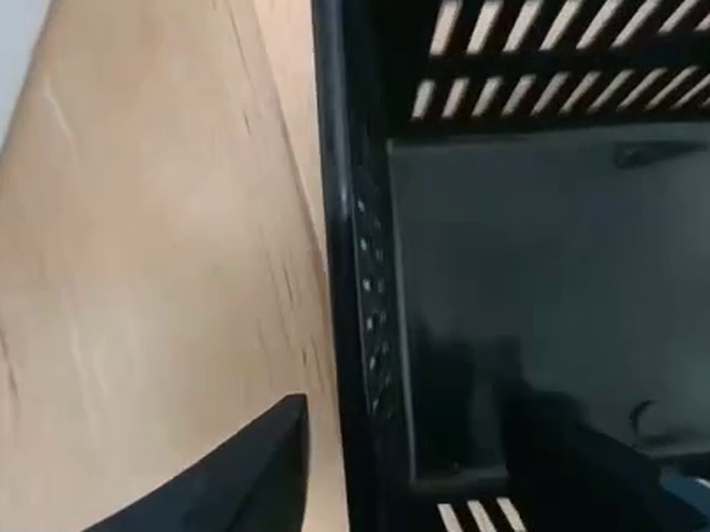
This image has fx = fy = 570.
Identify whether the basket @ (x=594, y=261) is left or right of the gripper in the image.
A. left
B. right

B

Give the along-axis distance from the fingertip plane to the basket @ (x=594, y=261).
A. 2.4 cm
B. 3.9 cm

B

